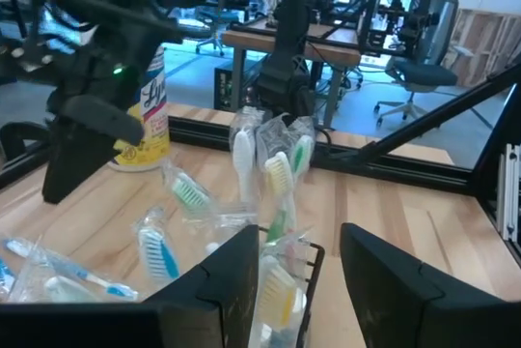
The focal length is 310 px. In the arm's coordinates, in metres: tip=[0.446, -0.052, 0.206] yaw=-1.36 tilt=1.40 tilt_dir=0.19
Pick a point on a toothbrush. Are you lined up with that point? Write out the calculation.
Toothbrush: pixel (19, 246)
Where the gripper would land if lowered straight down: below the picture
Offset right in the picture ≈ -0.280 m
Offset up in the picture ≈ 0.181 m
Picture right, in the arm's axes = (cos(yaw), sin(yaw)) = (cos(-1.36), sin(-1.36)) = (0.209, -0.978)
Picture up, in the arm's axes = (-sin(yaw), cos(yaw)) = (0.978, 0.209)
Move = offset right × picture right + offset up × picture up = -0.280 × (0.209, -0.978) + 0.181 × (0.978, 0.209) = (0.118, 0.312) m
Target = tip + move = (0.446, -0.052) + (0.118, 0.312) = (0.564, 0.260) m
Distance to move = √(0.118² + 0.312²) = 0.334 m
Lined up (within 0.02 m)? 0.334 ≥ 0.02, so no
